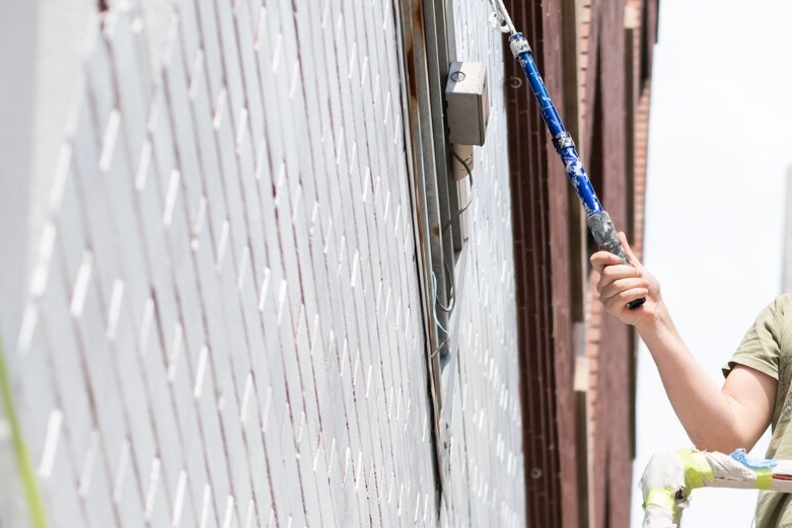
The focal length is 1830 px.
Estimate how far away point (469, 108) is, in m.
6.742
